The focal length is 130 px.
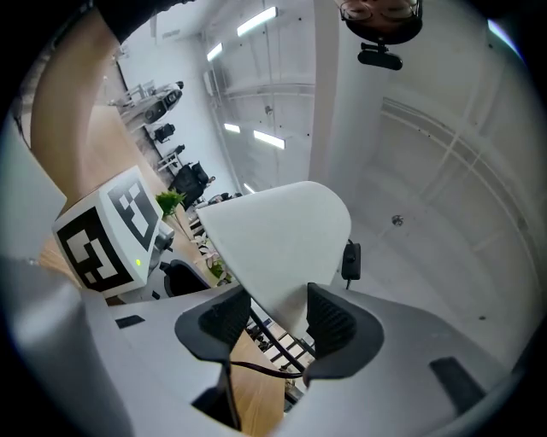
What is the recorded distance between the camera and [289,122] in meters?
3.150

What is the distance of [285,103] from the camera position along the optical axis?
2806mm

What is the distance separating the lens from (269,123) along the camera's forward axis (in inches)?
144.41

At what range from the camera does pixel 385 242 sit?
279.4cm

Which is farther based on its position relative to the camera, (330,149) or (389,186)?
(389,186)

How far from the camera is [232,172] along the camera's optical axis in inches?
283.72

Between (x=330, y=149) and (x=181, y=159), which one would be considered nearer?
(x=330, y=149)

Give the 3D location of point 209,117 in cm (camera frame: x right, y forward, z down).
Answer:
(-308.5, 467.0, -476.8)

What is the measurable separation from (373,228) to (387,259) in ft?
3.687

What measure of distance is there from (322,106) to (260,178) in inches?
220.85

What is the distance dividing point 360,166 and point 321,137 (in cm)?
164.1

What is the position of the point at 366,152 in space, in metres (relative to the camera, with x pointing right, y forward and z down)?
(1.738, 2.045, -1.315)

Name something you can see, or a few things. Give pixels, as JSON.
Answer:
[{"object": "cord", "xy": [257, 368]}]

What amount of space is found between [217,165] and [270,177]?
10.563 ft

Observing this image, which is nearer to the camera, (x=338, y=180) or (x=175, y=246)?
(x=175, y=246)

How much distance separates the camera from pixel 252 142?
5023 mm

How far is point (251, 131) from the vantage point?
456.7 cm

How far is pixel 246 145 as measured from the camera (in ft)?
17.857
